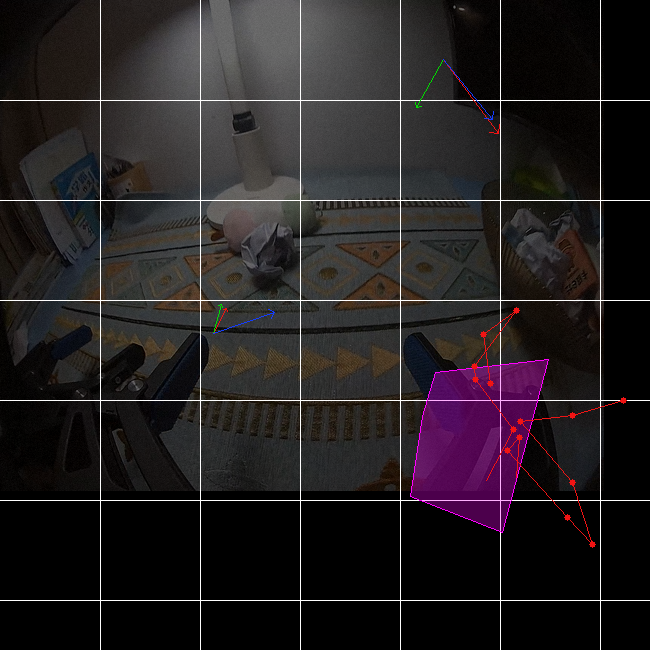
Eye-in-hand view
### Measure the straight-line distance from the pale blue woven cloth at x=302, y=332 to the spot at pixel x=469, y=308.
Roughly 152 millimeters

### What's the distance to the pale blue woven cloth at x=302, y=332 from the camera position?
Roughly 182 millimeters

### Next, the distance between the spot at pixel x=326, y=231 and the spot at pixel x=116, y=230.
Roughly 453 millimeters

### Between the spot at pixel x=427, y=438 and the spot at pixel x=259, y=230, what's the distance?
Roughly 219 millimeters

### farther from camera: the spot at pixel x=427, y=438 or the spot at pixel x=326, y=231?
The spot at pixel x=326, y=231

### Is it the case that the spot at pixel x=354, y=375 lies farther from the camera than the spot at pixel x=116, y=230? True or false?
False

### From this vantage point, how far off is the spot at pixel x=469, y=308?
Roughly 170 millimeters

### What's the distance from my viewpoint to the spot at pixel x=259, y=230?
Roughly 213 millimeters

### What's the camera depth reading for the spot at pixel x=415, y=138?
Roughly 333 millimeters

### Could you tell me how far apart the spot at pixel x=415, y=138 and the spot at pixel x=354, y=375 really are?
Roughly 391 millimeters

